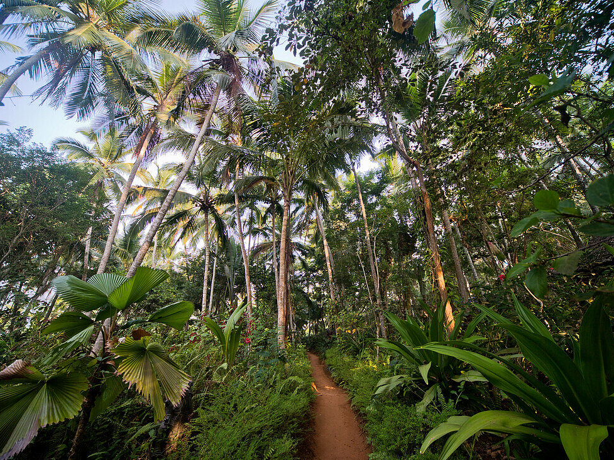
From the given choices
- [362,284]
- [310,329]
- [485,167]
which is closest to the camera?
[485,167]

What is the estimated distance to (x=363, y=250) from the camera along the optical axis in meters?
8.13

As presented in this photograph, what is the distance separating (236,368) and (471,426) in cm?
366

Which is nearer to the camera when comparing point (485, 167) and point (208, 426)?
point (208, 426)

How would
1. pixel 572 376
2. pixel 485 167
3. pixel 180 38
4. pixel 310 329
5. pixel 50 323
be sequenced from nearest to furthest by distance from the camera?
pixel 572 376 < pixel 50 323 < pixel 485 167 < pixel 180 38 < pixel 310 329

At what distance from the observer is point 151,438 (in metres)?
2.40

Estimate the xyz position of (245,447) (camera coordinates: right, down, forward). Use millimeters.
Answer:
(-561, 2030, 2300)

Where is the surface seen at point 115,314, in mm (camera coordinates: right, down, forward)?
(-1529, 675, 2054)

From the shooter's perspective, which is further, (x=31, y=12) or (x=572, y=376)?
(x=31, y=12)

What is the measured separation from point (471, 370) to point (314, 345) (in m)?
11.3

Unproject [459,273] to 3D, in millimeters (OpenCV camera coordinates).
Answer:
(2030, 578, 3070)

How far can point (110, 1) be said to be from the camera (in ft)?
25.2

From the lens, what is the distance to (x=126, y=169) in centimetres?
1484

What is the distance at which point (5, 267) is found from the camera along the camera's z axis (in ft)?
24.2

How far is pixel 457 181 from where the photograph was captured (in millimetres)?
3220

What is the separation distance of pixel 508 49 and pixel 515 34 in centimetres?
13

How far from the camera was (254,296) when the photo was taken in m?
10.5

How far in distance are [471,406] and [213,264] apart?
12.4 meters

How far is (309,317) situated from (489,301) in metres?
15.0

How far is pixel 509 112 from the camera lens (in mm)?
2458

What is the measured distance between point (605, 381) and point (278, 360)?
12.9 ft

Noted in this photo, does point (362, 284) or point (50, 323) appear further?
point (362, 284)

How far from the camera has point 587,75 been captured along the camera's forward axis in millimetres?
1556
